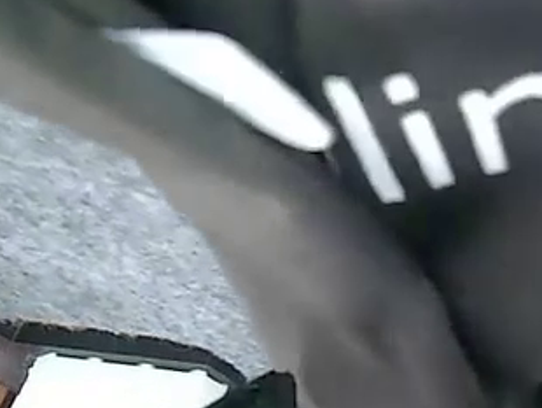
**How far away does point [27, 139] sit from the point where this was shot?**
I'd say 15.1 centimeters.

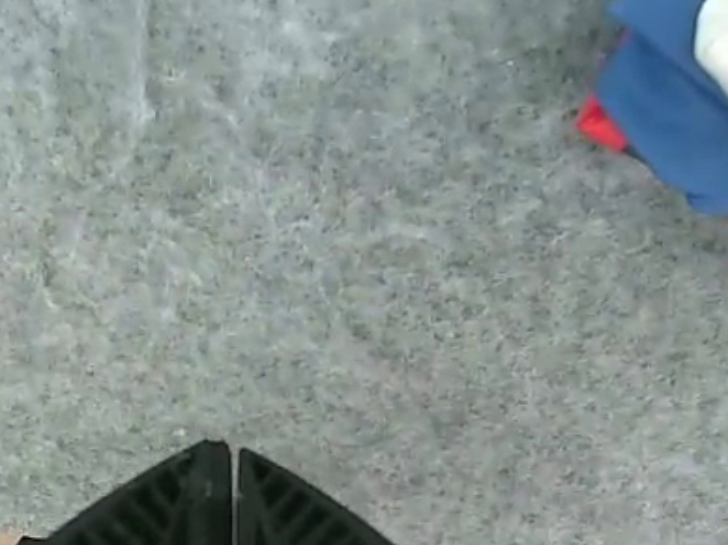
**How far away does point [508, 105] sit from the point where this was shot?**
I'd say 19.1 centimeters.

